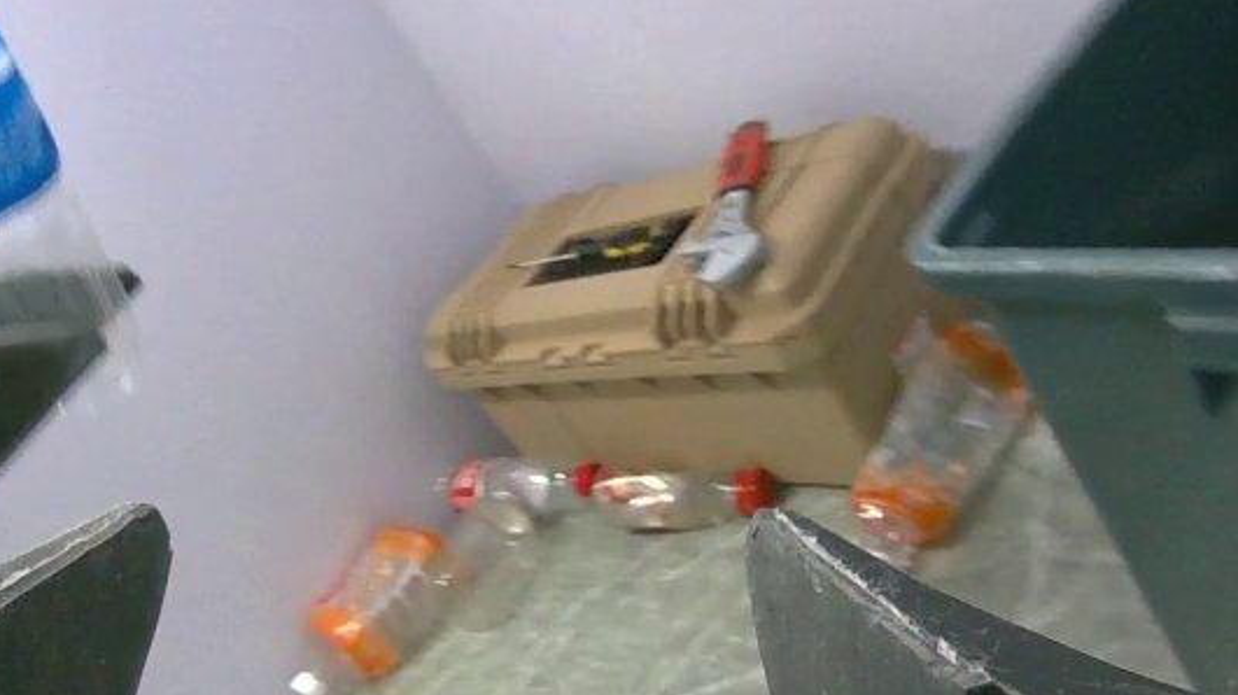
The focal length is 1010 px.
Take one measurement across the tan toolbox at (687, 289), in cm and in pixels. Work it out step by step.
True size ≈ 40.7 cm
Opposite edges: (475, 275), (922, 306)
Apparent size = √((922 − 475)² + (306 − 275)²) = 448 px
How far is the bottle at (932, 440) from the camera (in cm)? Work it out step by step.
True size ≈ 7.7 cm
Opposite edges: (893, 413), (987, 478)
Apparent size = √((987 − 893)² + (478 − 413)²) = 114 px
Distance from the camera = focal length × true size / apparent size = 1010 × 7.7 / 114 = 68.2 cm
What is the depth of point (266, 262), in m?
0.995
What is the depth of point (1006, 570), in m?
0.657
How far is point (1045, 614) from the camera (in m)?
0.617
